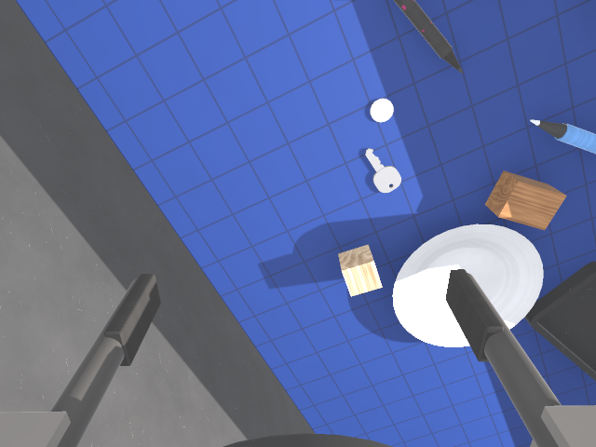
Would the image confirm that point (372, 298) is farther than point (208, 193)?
Yes

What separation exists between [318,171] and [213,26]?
0.483 ft

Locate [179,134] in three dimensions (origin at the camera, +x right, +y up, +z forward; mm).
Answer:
(-104, 78, 355)

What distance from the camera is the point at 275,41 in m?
0.323

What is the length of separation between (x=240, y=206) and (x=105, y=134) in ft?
1.037

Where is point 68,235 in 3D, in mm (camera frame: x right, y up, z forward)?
(-246, -12, 432)

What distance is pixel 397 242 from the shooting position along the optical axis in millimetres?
406

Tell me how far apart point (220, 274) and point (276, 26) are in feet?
0.787

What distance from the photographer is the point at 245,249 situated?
40.7 centimetres

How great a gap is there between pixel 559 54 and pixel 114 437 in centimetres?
51.8

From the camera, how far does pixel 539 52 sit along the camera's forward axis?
12.96 inches

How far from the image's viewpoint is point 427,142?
0.361 m

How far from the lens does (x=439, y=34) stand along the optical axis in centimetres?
31.3

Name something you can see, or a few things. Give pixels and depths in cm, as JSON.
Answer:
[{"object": "cube", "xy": [359, 270], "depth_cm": 38.2}, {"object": "plate", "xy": [481, 257], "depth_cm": 41.0}, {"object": "key", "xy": [384, 174], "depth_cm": 37.1}, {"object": "coin", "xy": [382, 110], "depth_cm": 34.6}, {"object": "marker", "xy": [428, 31], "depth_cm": 31.1}, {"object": "block", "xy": [524, 200], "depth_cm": 35.6}]

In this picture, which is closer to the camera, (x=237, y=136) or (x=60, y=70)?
(x=237, y=136)

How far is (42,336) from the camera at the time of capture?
354 mm

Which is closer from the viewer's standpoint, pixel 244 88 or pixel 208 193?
pixel 244 88

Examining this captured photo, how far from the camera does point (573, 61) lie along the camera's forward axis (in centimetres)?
33.3
